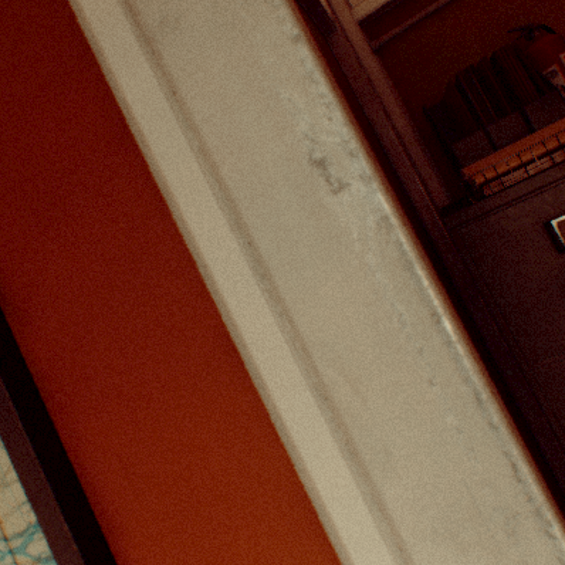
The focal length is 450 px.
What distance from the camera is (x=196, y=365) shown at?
622 mm

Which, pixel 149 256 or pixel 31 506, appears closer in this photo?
pixel 149 256

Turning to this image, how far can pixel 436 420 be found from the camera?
46 cm

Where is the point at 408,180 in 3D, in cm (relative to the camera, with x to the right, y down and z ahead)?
(53, -44, 191)

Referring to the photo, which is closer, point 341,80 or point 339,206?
point 339,206

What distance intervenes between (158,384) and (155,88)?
1.30 feet

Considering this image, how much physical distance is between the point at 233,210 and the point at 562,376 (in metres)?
1.28

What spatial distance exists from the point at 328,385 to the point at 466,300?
162cm

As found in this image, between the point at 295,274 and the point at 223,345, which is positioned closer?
the point at 295,274

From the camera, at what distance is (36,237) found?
67 centimetres

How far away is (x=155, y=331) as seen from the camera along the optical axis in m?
0.63

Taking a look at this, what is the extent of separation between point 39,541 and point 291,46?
0.81 metres

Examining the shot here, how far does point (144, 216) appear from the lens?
1.97 feet

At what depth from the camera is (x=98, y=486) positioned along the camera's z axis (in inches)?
28.4

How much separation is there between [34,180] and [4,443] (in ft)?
1.34

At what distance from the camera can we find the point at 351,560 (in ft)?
1.71

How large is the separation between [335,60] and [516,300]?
122 cm

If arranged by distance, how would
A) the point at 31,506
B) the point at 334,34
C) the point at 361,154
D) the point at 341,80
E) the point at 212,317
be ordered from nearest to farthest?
the point at 361,154, the point at 212,317, the point at 31,506, the point at 341,80, the point at 334,34

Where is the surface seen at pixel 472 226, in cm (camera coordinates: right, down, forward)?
(56, -17, 135)

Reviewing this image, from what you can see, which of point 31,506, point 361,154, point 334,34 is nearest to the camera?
point 361,154

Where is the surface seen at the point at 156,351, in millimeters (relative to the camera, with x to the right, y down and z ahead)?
(-176, 93, 638)

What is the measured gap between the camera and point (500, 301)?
138 centimetres

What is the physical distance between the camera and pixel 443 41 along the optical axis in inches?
74.1
